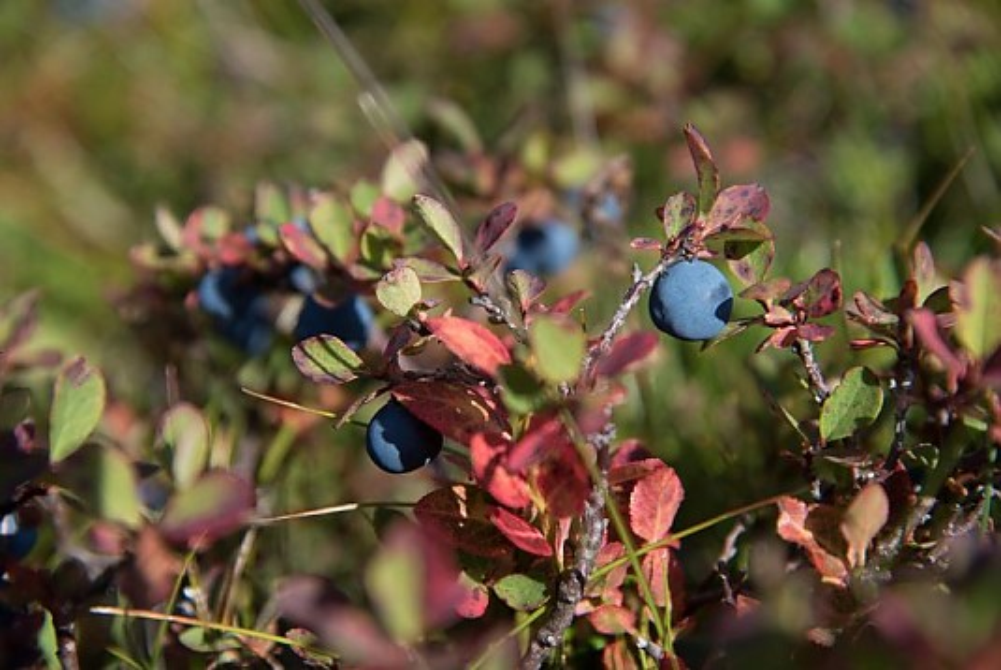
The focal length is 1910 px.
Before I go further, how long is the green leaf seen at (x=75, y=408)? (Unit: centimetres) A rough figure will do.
1 centimetre
